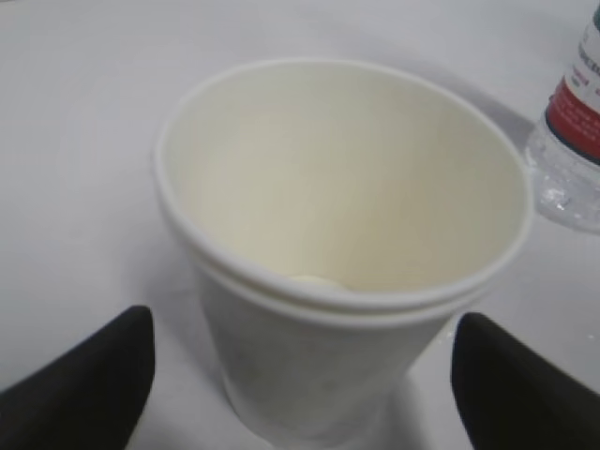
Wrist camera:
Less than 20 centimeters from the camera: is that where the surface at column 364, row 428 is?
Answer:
Yes.
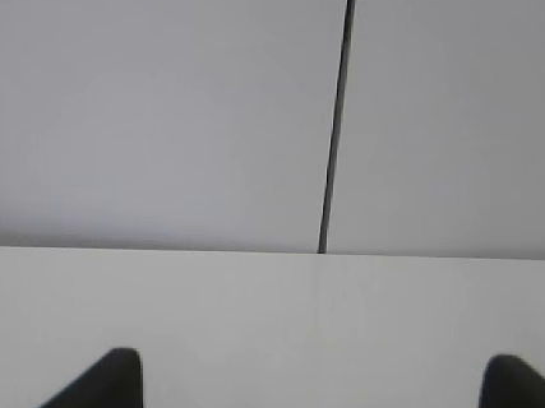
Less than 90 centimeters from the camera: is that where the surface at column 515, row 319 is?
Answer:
Yes.
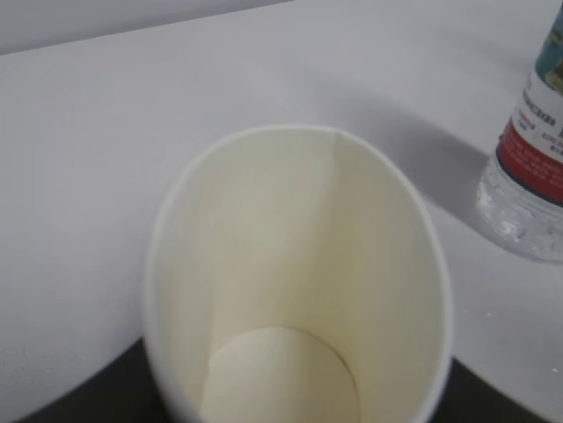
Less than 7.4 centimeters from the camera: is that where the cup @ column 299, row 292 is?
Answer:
No.
